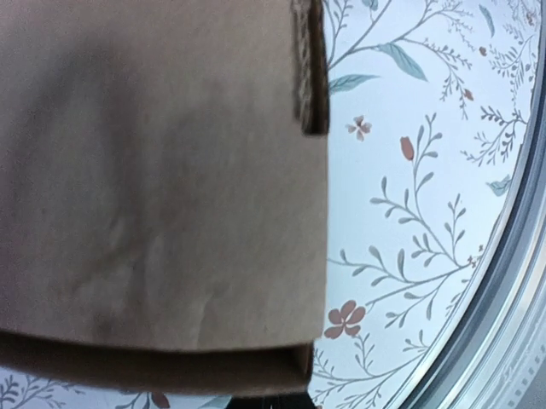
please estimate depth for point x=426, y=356 13 cm.
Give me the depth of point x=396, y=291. 12 cm.
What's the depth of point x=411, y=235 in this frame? 12 cm.
